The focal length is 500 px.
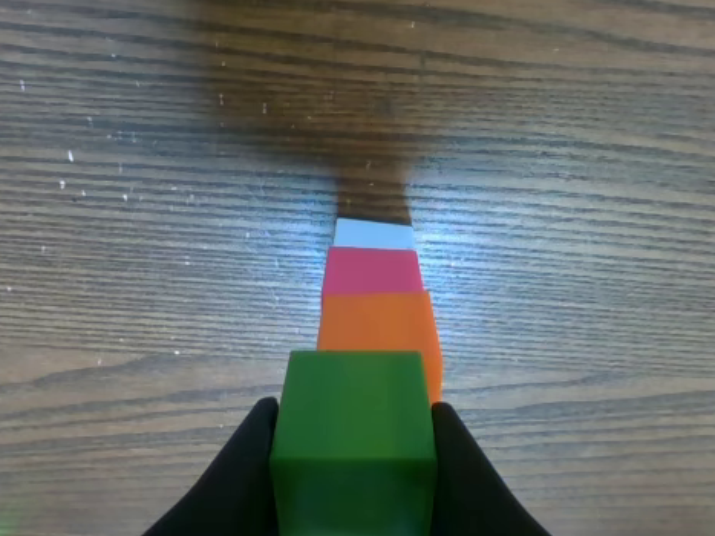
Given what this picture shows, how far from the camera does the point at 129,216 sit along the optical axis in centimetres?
17.1

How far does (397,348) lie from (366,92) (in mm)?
82

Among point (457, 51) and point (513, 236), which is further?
point (513, 236)

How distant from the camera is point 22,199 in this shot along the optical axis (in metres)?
0.169

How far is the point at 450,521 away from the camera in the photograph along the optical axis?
63 millimetres

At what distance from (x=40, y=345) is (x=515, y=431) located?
0.198 metres

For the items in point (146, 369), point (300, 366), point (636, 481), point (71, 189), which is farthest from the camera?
point (636, 481)

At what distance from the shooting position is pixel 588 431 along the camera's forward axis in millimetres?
212

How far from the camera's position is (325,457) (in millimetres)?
76

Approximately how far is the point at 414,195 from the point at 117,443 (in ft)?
0.563

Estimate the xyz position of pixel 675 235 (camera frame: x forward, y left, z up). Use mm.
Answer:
(170, -109, 11)

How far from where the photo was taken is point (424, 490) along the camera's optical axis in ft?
0.226

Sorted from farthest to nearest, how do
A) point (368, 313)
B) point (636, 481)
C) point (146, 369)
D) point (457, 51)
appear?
point (636, 481) > point (146, 369) > point (457, 51) > point (368, 313)

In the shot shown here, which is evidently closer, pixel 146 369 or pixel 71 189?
pixel 71 189

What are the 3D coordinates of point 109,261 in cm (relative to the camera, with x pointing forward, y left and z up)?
(17.9, 8.8, 0.2)

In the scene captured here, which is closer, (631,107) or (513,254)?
(631,107)

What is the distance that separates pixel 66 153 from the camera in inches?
6.35

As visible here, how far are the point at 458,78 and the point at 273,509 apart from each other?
0.416ft

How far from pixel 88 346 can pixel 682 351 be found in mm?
232

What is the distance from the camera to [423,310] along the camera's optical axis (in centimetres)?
11.7

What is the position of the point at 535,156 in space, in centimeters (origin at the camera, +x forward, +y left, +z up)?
(15.8, -5.6, 3.5)

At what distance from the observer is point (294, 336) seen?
0.192m

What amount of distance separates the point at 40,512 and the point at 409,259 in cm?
23.7
